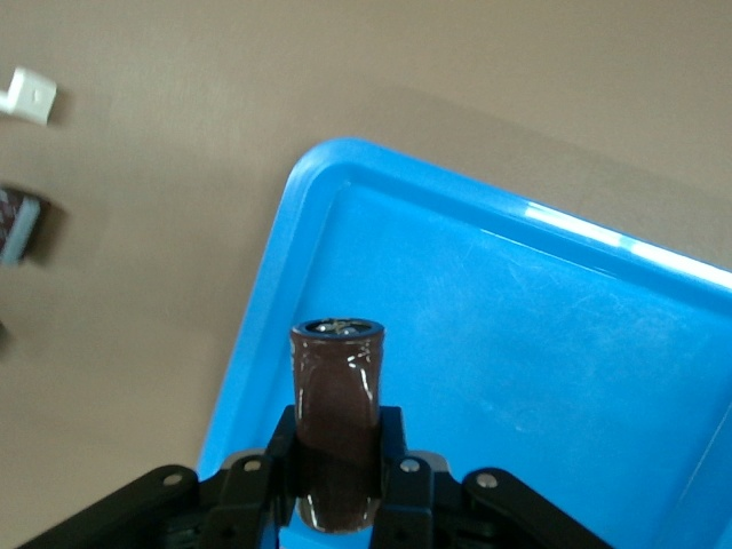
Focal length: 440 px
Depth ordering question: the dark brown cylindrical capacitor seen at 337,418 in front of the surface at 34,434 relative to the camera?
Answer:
yes
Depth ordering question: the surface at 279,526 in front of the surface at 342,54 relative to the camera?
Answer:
yes
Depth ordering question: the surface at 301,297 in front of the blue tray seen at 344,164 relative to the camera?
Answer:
no
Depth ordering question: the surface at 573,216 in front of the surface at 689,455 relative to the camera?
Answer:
yes
